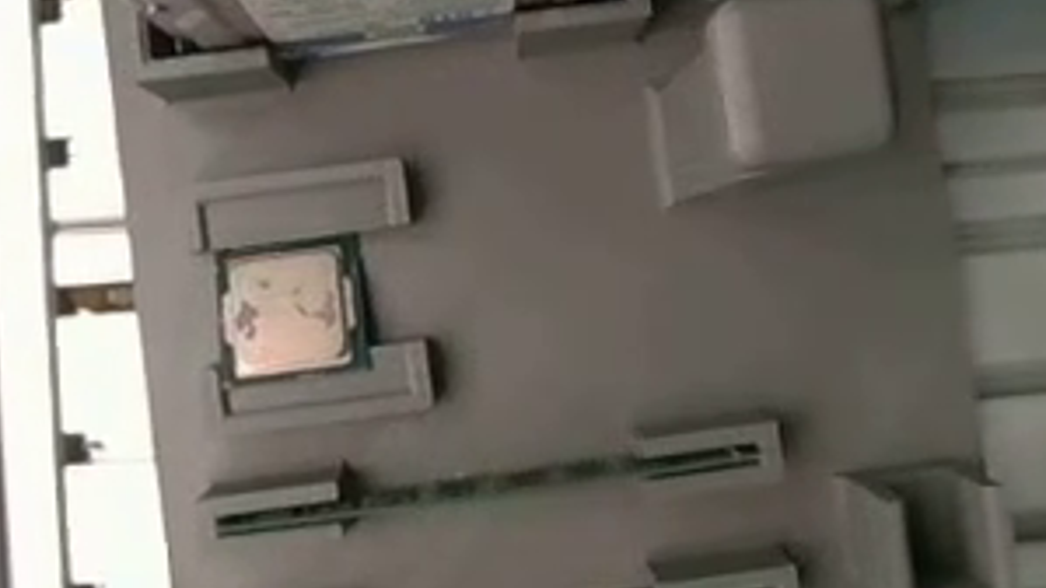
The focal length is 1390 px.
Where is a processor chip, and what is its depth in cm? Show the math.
Pixel: (288, 299)
Edges: (220, 319), (356, 304)
Span in pixels = √((356 - 220)² + (319 - 304)²) = 137 px
Physical span ≈ 3.5 cm
Depth = focal length × physical span / span in pixels = 1390 × 3.5 / 137 = 35.5 cm
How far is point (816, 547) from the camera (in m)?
0.362
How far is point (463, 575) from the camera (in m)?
0.360
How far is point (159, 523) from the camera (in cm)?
36.6
